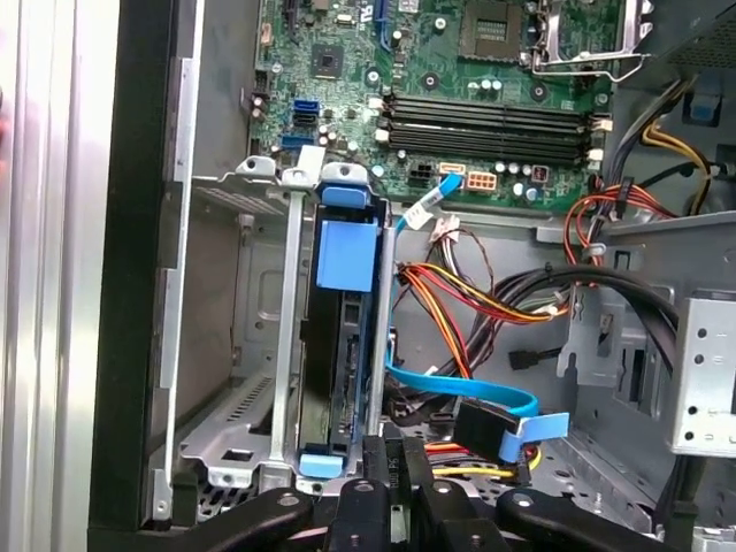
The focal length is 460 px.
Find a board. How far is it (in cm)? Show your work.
Pixel: (323, 56)
Edge pixels: (258, 81), (593, 113)
Size in the image = √((593 - 258)² + (113 - 81)²) = 337 px
Actual size ≈ 22.4 cm
Distance from the camera = focal length × actual size / size in the image = 460 × 22.4 / 337 = 30.6 cm
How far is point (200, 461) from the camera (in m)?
0.180
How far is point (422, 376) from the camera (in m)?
0.223
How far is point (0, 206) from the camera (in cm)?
33.2
